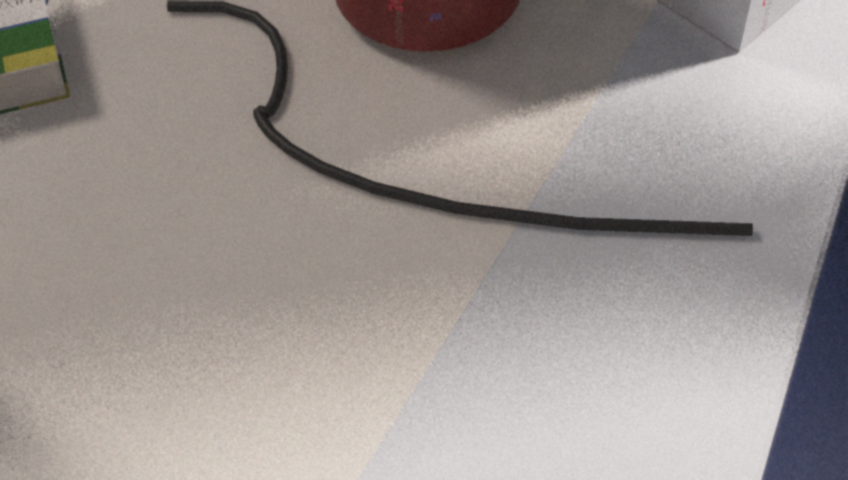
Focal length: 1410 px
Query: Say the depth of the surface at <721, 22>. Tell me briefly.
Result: It's roughly 52.4 cm from the lens.
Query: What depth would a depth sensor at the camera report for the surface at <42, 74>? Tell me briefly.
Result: About 51.0 cm.
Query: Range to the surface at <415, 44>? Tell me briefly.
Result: It's roughly 52.1 cm from the lens.
